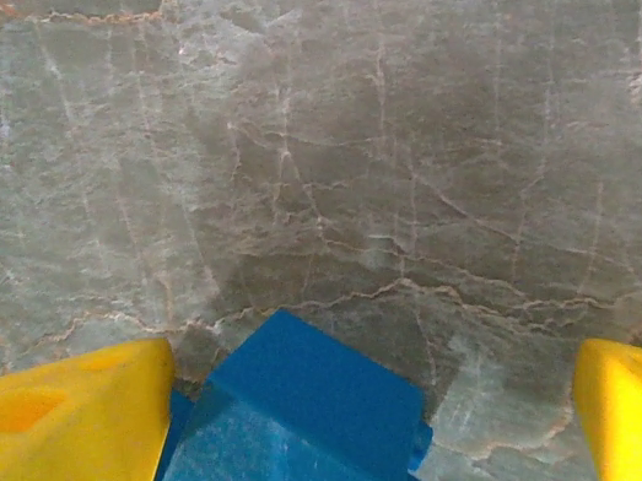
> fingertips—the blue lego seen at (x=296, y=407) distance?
0.017 meters
